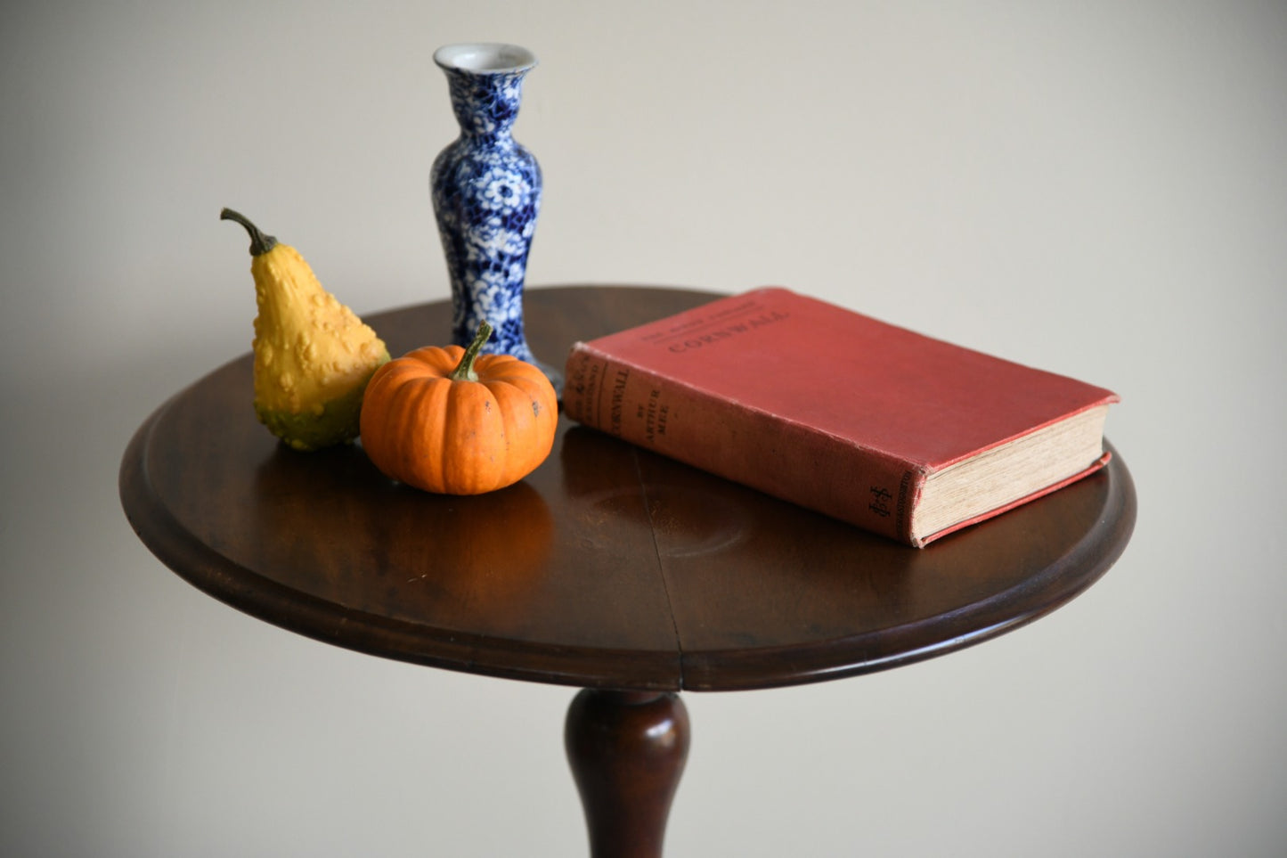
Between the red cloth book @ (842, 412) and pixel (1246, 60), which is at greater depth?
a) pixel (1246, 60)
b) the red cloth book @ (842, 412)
a
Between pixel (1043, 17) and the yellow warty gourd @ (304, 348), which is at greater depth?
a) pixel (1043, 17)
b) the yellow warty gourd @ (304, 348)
a
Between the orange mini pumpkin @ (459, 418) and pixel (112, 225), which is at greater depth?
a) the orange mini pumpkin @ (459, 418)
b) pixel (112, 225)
b
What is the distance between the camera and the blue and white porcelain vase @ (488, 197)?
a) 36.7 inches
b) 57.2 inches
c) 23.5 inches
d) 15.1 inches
a
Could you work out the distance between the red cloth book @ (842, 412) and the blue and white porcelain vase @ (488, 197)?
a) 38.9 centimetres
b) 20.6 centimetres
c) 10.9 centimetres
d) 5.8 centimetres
b
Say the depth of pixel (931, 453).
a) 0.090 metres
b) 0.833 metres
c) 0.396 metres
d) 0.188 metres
b
